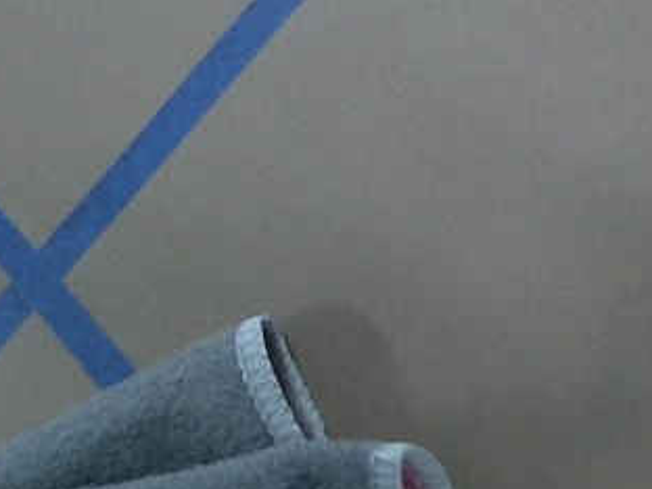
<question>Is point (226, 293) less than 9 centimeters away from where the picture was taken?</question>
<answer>No</answer>
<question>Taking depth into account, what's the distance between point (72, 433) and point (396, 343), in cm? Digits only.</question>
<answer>7</answer>
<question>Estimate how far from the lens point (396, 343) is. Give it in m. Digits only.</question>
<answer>0.21</answer>
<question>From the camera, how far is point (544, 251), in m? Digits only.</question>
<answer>0.20</answer>
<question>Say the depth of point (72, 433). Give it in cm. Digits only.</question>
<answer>21</answer>
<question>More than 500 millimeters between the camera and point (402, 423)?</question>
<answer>No</answer>
